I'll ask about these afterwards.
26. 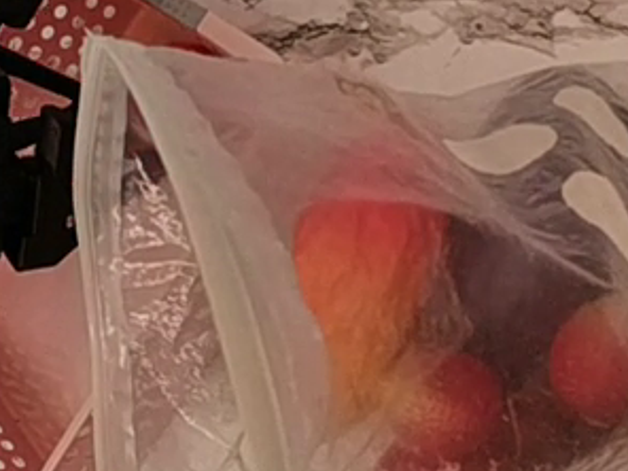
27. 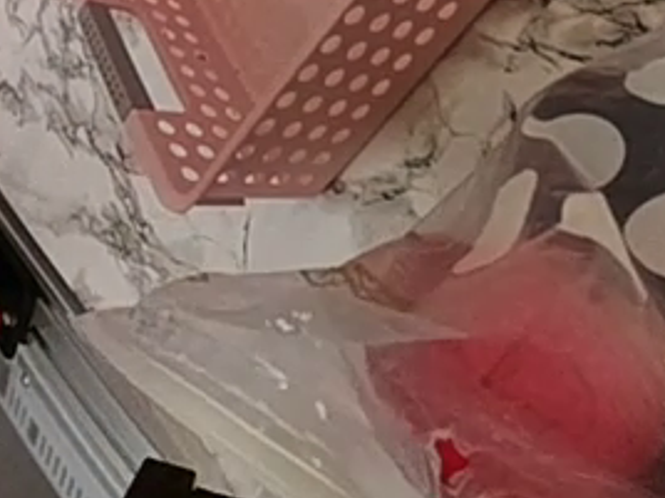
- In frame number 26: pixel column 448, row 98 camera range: 13.4 in
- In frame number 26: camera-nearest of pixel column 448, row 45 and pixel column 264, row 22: pixel column 448, row 45
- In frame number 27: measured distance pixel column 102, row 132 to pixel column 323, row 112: 9.9 in
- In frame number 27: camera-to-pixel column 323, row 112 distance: 13.8 in
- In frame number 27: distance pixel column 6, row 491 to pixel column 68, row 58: 13.5 in
